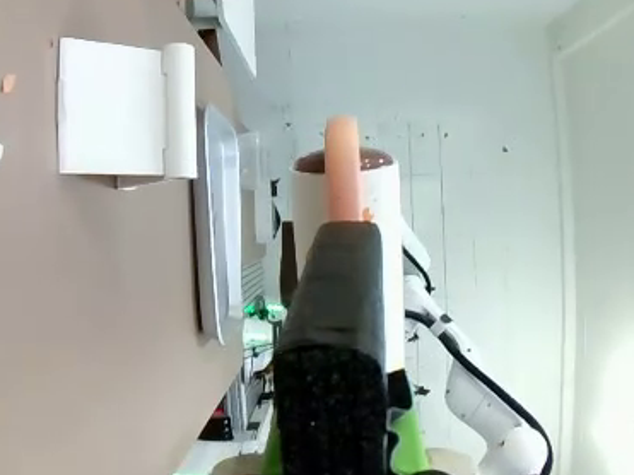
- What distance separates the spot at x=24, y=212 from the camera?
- The depth is 0.37 meters.
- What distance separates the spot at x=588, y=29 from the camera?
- The depth is 3.35 meters.
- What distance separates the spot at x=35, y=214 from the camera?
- The depth is 0.38 meters.
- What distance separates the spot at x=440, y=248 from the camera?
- The depth is 4.14 meters.
